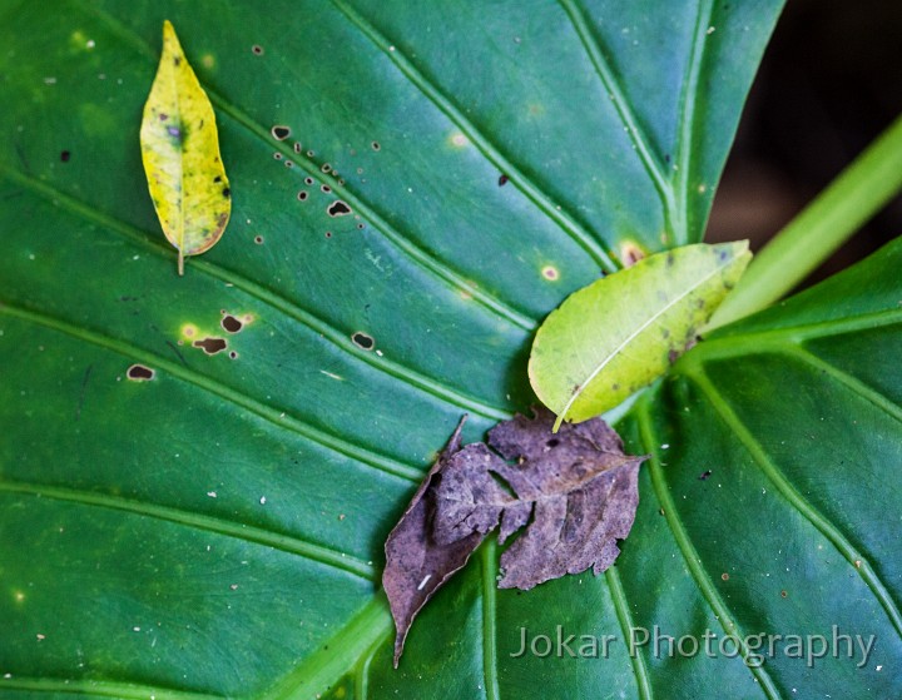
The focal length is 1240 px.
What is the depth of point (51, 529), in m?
0.38
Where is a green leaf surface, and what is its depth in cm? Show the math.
Position in the image: (629, 327)
Opposite edges: (536, 395), (744, 242)
Size in pixels = √((744 - 536)² + (395 - 242)²) = 258 px
True size ≈ 8.2 cm
Distance from the camera = focal length · true size / size in pixels = 1240 · 8.2 / 258 = 39.4 cm
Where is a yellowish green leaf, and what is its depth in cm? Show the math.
Position in the image: (183, 155)
Opposite edges: (165, 23), (183, 273)
Size in pixels = √((183 - 165)² + (273 - 23)²) = 251 px
True size ≈ 7.7 cm
Distance from the camera = focal length · true size / size in pixels = 1240 · 7.7 / 251 = 38.0 cm
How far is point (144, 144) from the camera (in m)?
0.38
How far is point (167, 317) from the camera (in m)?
0.39
